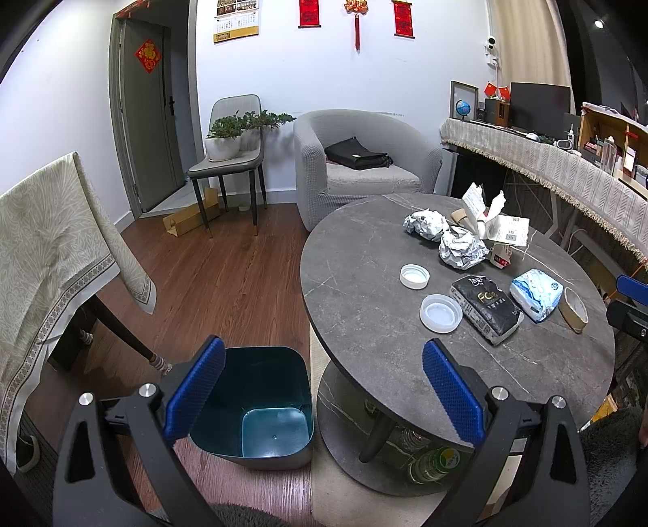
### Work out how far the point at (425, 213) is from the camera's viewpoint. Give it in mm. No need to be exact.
304

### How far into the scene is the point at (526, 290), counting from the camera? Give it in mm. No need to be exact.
202

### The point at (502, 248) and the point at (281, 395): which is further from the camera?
point at (281, 395)

